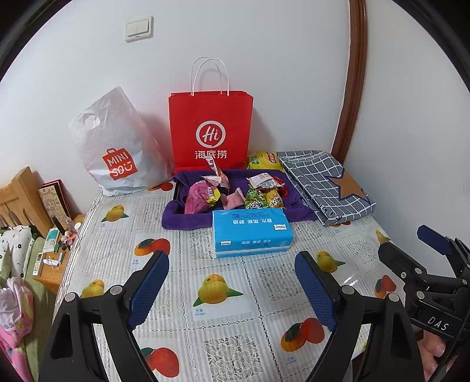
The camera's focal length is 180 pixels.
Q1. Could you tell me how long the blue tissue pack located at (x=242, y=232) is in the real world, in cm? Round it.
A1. around 15 cm

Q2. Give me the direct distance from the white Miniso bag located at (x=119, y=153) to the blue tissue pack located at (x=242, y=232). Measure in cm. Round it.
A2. Close to 39 cm.

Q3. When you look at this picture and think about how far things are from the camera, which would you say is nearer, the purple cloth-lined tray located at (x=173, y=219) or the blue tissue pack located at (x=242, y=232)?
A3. That's the blue tissue pack.

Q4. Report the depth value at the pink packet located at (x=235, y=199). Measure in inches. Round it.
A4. Roughly 18 in from the viewpoint.

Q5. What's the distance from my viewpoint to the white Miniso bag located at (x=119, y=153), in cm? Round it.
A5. About 41 cm from the camera.

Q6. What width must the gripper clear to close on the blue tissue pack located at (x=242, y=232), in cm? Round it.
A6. Best guess: 9 cm.

